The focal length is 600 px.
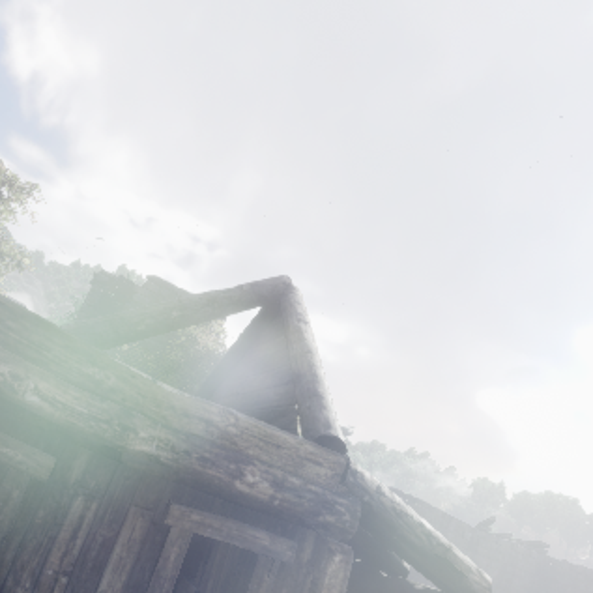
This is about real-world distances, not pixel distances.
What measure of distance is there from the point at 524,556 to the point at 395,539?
2770 cm

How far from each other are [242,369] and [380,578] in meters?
4.93

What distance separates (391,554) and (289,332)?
3586mm

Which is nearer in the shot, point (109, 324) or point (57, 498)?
point (57, 498)

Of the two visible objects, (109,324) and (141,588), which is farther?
(109,324)

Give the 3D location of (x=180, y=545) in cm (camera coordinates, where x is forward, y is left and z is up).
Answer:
(530, 106, -231)

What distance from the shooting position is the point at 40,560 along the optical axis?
494 centimetres

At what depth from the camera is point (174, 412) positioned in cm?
566

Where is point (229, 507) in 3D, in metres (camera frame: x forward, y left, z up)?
(5.67, 0.66, -2.10)

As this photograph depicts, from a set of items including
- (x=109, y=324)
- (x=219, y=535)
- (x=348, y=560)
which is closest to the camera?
(x=219, y=535)

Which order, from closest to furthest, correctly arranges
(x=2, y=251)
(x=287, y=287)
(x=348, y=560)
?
1. (x=348, y=560)
2. (x=287, y=287)
3. (x=2, y=251)

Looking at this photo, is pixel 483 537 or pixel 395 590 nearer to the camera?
pixel 395 590

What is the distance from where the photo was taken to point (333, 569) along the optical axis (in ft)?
18.8

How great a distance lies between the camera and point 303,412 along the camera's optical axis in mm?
6872

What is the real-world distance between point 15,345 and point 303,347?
401 centimetres

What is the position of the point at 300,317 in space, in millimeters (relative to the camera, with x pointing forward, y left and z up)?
(9553, -78, -392)

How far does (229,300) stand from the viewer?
32.3ft

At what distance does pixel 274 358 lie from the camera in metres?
9.82

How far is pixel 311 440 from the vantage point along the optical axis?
6226mm

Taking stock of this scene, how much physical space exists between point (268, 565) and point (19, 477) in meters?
2.40

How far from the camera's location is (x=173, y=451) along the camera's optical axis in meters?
5.46

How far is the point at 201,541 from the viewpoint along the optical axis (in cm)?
921

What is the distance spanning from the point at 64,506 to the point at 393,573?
4756 millimetres
